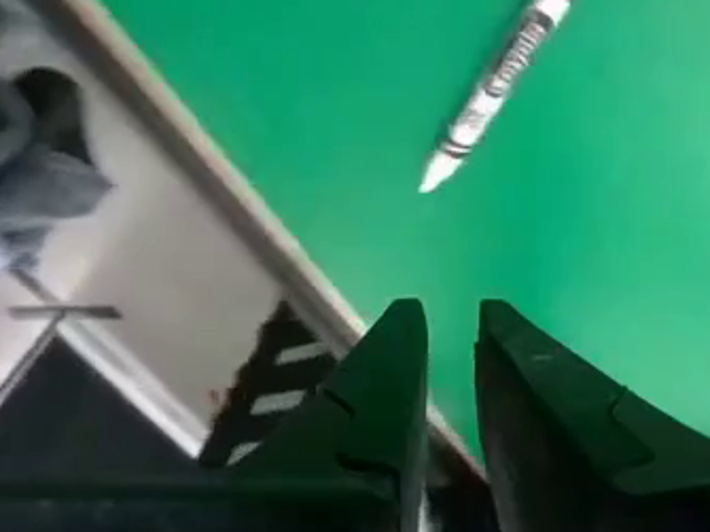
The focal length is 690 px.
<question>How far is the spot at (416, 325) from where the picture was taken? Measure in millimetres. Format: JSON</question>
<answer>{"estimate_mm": 95}</answer>
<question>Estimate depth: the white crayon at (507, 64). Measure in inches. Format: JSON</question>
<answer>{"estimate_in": 6.9}</answer>
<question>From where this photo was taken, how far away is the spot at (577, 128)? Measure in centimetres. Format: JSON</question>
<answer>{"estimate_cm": 18.9}</answer>
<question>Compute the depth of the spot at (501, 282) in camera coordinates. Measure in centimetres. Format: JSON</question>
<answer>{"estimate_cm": 24.4}</answer>
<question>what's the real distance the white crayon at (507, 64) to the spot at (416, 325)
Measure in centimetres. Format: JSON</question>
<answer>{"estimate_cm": 10.7}</answer>
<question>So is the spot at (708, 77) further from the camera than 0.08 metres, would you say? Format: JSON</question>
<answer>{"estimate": true}</answer>
